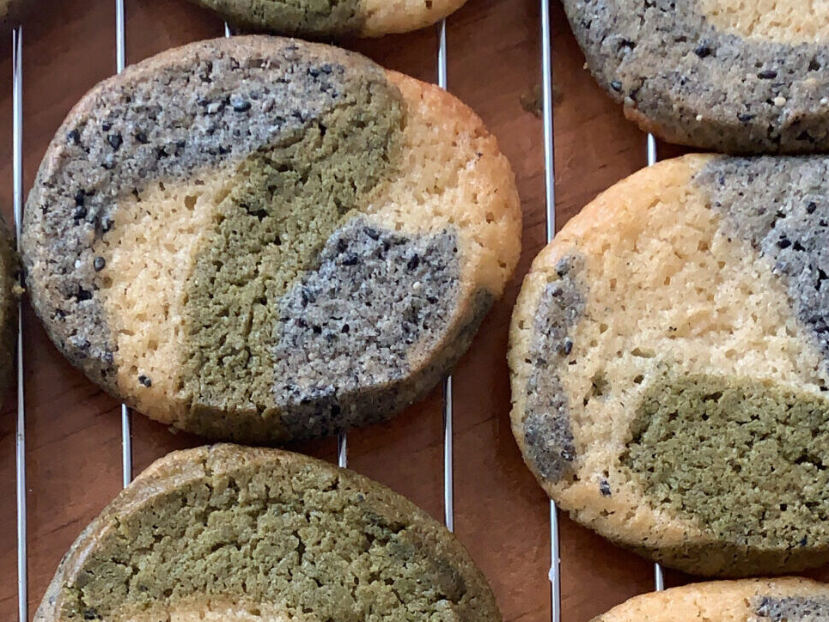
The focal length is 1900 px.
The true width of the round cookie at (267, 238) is 62 mm.
